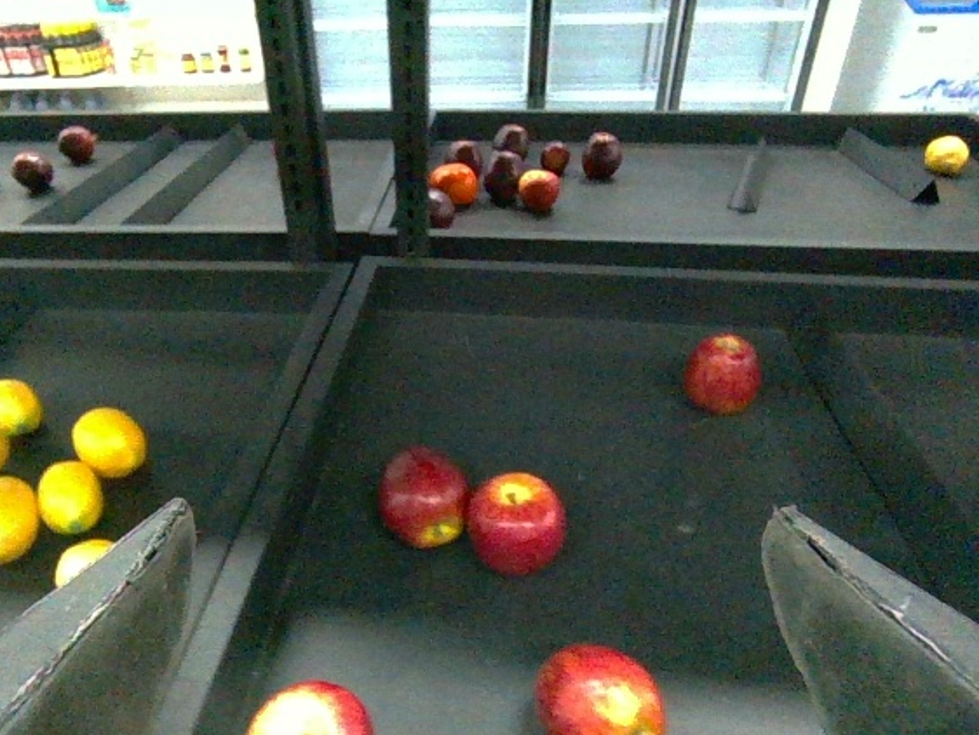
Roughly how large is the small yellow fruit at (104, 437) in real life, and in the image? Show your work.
Physical span ≈ 7.9 cm
Endpoints: (82, 415), (136, 469)
Apparent span = √((136 − 82)² + (469 − 415)²) = 76 px
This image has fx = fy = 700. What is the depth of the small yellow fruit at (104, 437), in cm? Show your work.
Depth = focal length × physical span / apparent span = 700 × 7.9 / 76 = 72.8 cm
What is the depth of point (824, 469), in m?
0.708
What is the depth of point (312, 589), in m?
0.594
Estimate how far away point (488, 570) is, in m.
0.607
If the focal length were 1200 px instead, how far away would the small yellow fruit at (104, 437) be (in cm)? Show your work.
Depth = focal length × physical span / apparent span = 1200 × 7.9 / 76 = 124.7 cm
